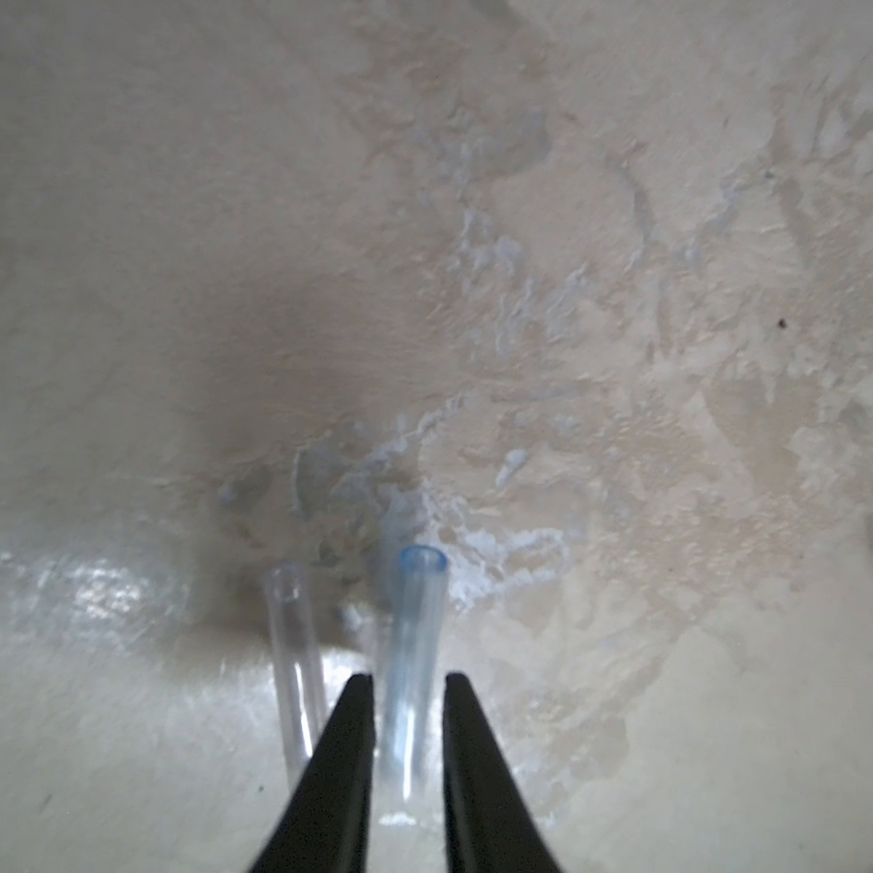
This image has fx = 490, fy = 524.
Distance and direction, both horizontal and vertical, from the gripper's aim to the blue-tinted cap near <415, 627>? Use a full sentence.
In the wrist camera view, aligning the jaws with the blue-tinted cap near <415, 627> takes a move of 0.0 centimetres to the right and 0.3 centimetres up.
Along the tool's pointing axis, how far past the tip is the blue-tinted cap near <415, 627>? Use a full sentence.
The blue-tinted cap near <415, 627> lies ahead of the gripper tips, along the gripper axis, by 1.3 centimetres.
